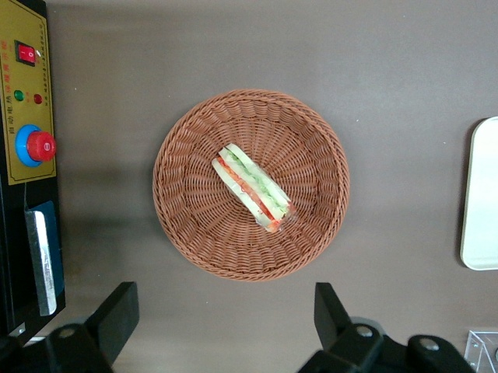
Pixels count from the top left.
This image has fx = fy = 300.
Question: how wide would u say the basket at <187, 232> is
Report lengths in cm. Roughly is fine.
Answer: 29 centimeters

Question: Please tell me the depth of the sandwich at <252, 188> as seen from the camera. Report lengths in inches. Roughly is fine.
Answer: 16 inches

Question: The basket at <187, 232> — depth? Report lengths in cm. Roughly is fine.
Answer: 48 centimeters

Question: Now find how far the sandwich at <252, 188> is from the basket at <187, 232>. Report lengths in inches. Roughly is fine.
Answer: 6 inches

